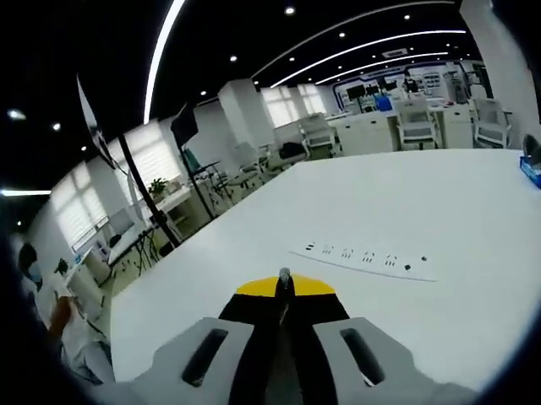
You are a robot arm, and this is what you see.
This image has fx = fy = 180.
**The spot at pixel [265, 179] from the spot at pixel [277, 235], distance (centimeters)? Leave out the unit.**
347.2

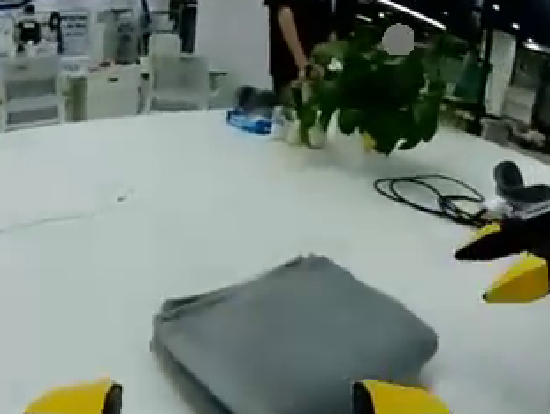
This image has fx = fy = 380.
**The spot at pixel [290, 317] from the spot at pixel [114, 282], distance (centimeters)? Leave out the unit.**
19.7

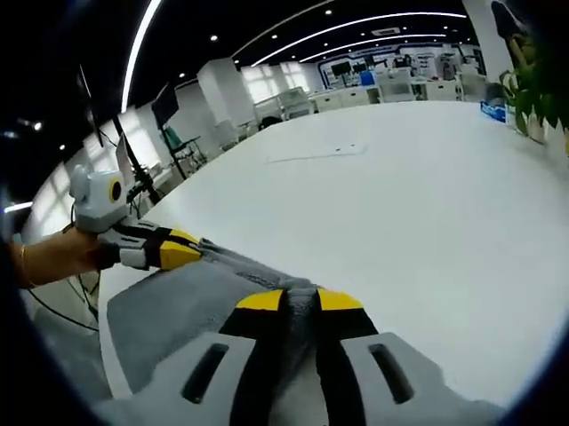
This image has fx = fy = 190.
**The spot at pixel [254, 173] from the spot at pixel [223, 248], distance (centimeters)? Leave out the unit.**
26.3

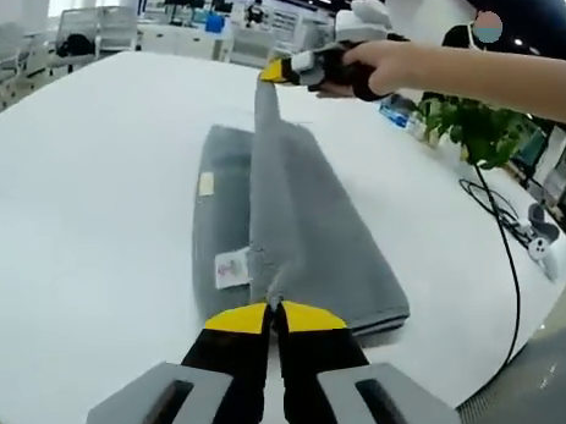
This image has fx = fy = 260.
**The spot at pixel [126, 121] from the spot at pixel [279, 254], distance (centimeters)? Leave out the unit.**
38.1

